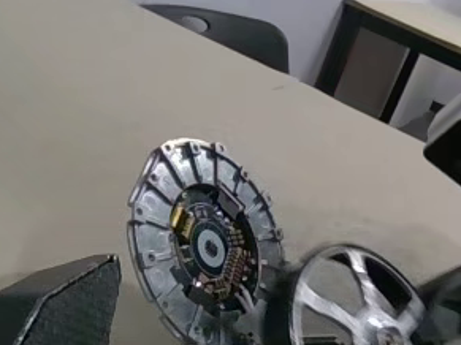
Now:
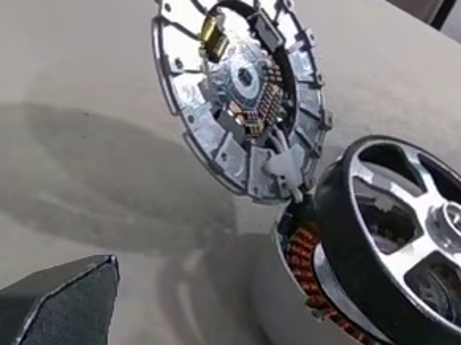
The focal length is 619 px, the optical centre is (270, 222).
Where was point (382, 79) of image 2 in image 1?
[340, 189]
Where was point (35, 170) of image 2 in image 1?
hidden
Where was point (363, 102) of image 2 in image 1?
[324, 217]
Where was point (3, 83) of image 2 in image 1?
out of view
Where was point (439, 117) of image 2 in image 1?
[396, 221]
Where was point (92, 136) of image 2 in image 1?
hidden
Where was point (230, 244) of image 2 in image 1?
out of view
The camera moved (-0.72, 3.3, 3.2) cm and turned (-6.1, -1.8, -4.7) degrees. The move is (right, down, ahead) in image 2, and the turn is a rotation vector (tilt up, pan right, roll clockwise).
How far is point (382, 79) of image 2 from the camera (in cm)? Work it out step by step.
In image 1: (340, 189)
Lens distortion: small
Without the rotation = (340, 189) rotated by (6.1, 1.8, 4.7) degrees = (366, 129)
Disparity in y = 129 − 79 = 50 px
Pixels from centre = 129 − 222 = -93 px
Depth = (focal length × move down − pixels from centre × move ahead) ÷ disparity = (619 × 3.3 − (-93) × 3.2) ÷ 50 = (2042.7 − (-297.6)) ÷ 50 = 2340.3 ÷ 50 = 46.8 cm
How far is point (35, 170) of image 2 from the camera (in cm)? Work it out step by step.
In image 1: hidden, so can't triangulate
Estimated depth ≈ 21.9 cm
